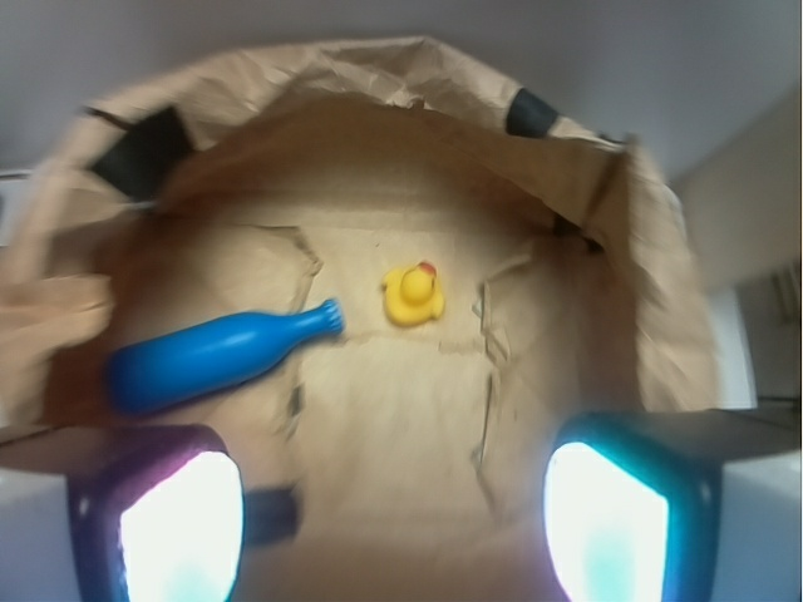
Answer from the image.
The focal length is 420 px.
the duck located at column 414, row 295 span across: 1.2 in
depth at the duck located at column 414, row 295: 8.5 in
